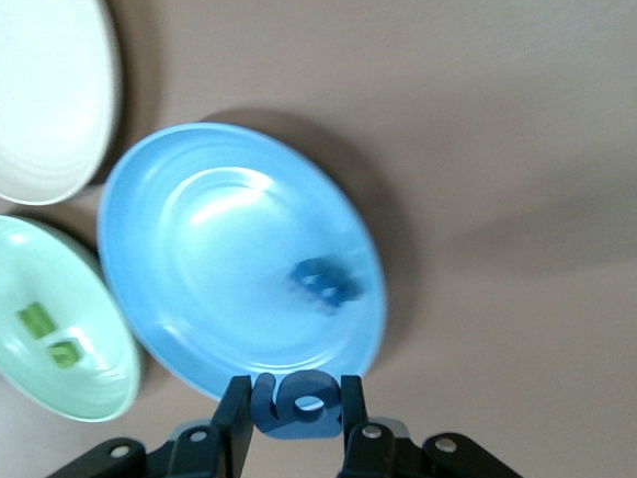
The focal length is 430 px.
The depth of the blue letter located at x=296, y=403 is 15.0 centimetres.
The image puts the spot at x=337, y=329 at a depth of 27.1 centimetres.
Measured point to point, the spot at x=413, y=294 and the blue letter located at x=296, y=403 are 12.3 centimetres apart.
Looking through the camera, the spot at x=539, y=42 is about 18.4 centimetres away.
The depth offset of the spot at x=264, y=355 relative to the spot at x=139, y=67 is 4.6 centimetres.
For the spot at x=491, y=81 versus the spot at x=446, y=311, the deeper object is the spot at x=446, y=311.
